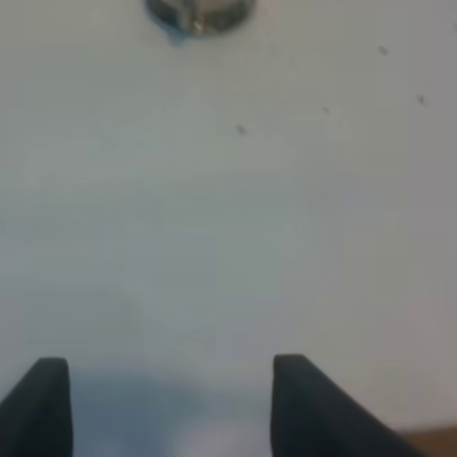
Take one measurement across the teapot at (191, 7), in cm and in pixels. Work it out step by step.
Physical span ≈ 8.8 cm
Edges: (147, 7), (251, 7)
Apparent span = 251 - 147 = 104 px
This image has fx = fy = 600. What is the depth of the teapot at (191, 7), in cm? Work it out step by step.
Distance from the camera = focal length × physical span / apparent span = 600 × 8.8 / 104 = 50.8 cm
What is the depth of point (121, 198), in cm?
43.2
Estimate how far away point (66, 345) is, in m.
0.39
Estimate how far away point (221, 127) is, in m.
0.46
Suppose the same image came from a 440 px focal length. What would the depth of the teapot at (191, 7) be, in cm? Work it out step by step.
Distance from the camera = focal length × physical span / apparent span = 440 × 8.8 / 104 = 37.2 cm
